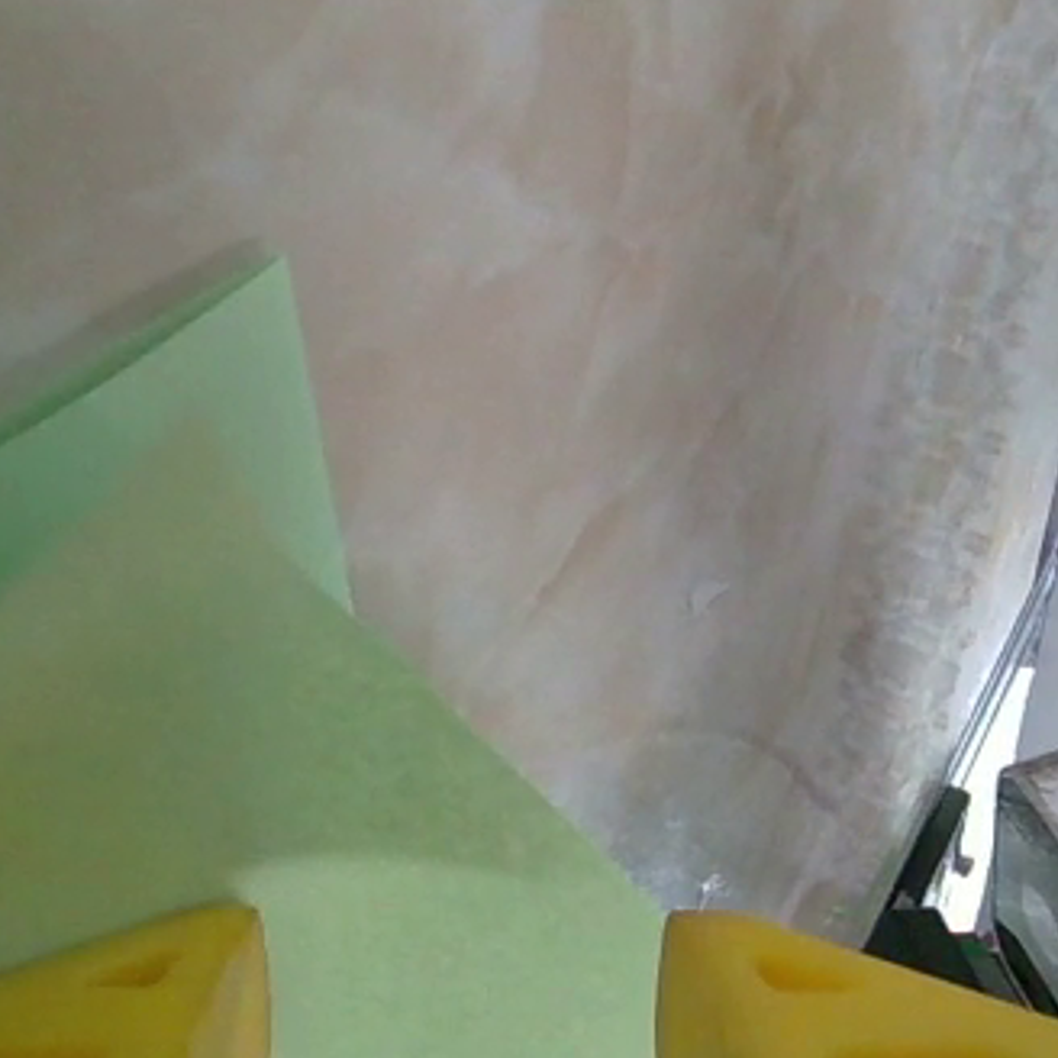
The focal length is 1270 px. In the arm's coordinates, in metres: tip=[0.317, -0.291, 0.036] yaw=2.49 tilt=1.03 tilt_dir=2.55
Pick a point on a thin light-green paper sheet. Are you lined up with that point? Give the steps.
Thin light-green paper sheet: at (66, 698)
Spot straight below the gripper: (322, 909)
Gap right in the image ≈ -0.017 m
Gap up in the image ≈ 0.027 m
Image right, in the arm's axes = (cos(yaw), sin(yaw)) = (cos(2.49), sin(2.49)) = (-0.795, 0.606)
Image up, in the arm's axes = (-sin(yaw), cos(yaw)) = (-0.606, -0.795)
Move = gap right · image right + gap up · image up = -0.017 · (-0.795, 0.606) + 0.027 · (-0.606, -0.795) = (-0.003, -0.032) m
New position = tip + move = (0.317, -0.291) + (-0.003, -0.032) = (0.314, -0.323) m
Length of the move = √((-0.003)² + (-0.032)²) = 0.032 m
Lined up (within 0.02 m)? 0.032 ≥ 0.02, so no
